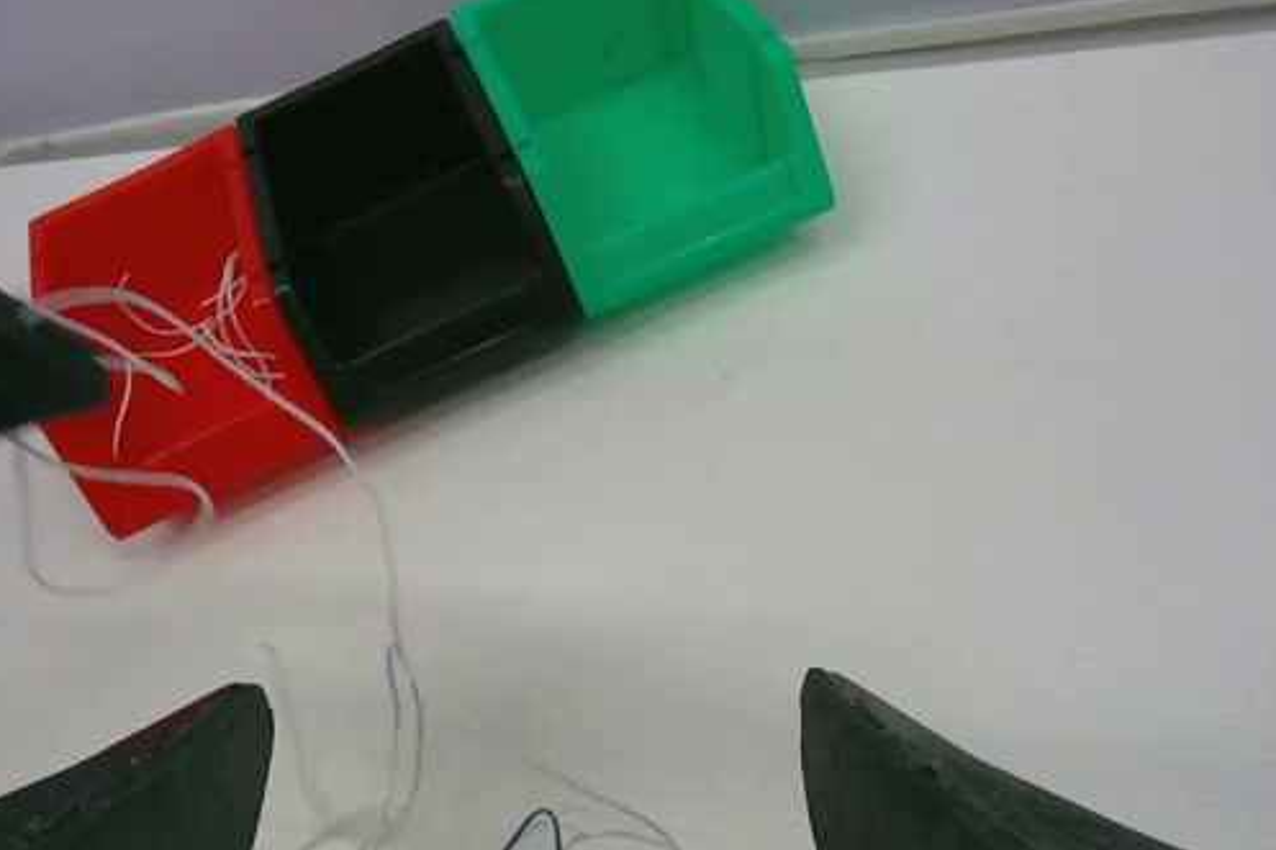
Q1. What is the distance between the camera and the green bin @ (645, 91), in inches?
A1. It's 21.5 inches away.

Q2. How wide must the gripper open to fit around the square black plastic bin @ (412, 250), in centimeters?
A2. Maybe 11.7 centimeters.

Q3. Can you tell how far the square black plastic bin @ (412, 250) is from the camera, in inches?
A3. It's 21.4 inches away.

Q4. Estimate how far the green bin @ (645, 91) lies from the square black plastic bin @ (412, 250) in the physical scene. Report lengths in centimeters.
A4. Approximately 15.3 centimeters.

